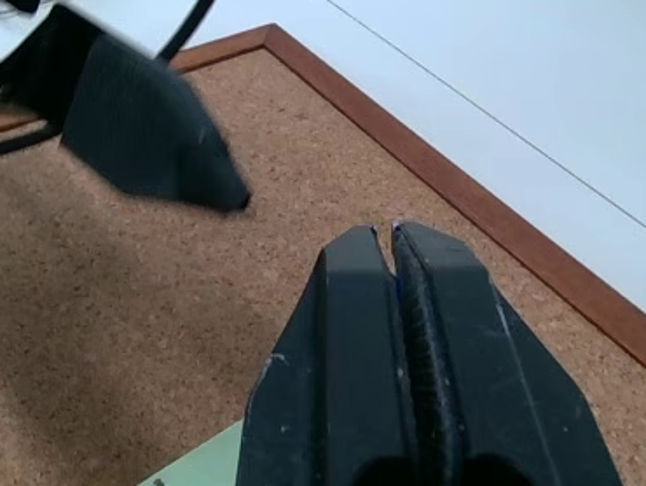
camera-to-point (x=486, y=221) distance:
27.4 cm
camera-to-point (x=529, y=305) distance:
24.7 cm
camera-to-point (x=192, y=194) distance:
13.6 cm
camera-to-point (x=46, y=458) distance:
20.2 cm
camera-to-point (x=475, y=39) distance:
39.8 cm
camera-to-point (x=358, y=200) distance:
28.4 cm
